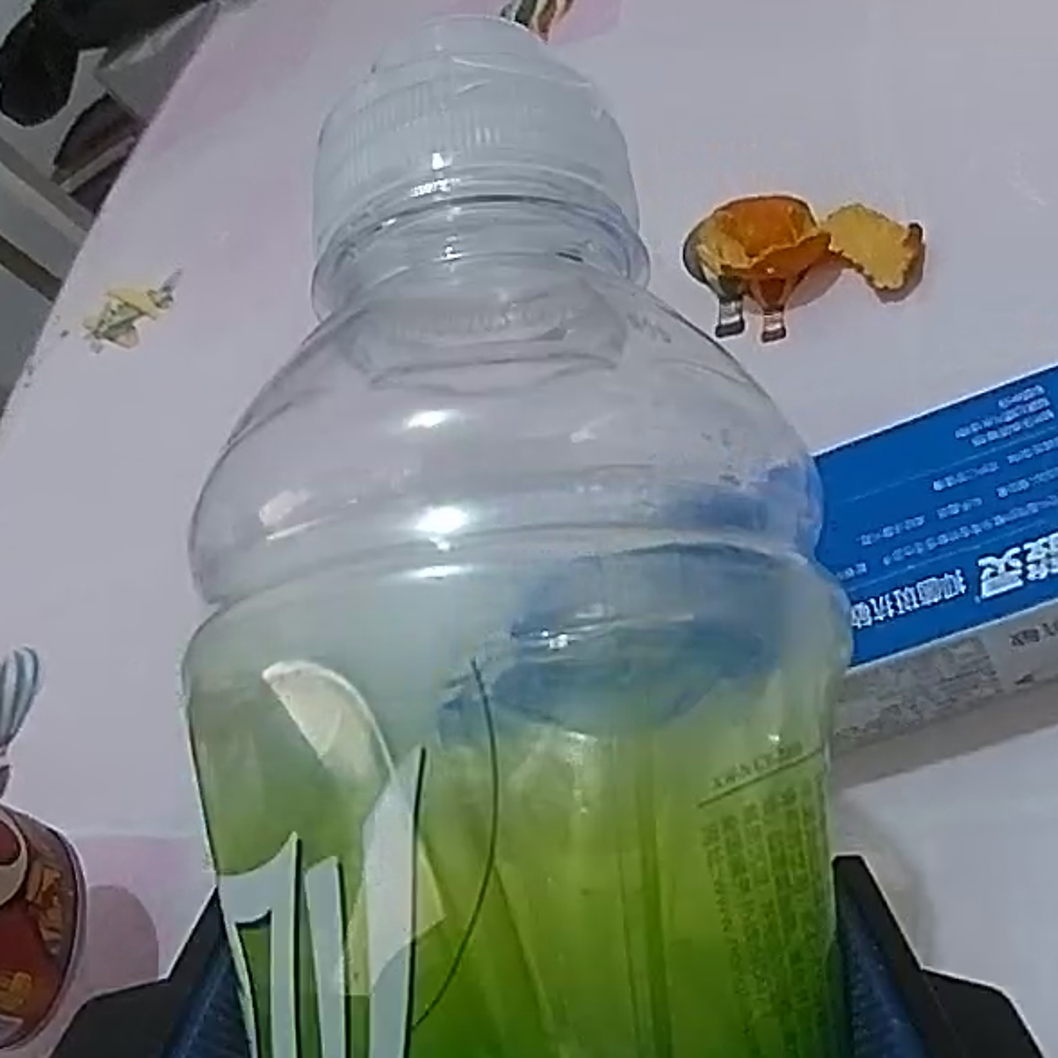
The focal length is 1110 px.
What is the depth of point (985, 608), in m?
0.168
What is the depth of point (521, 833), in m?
0.086
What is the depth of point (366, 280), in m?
0.112
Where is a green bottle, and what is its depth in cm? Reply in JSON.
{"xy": [523, 644], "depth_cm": 8.9}
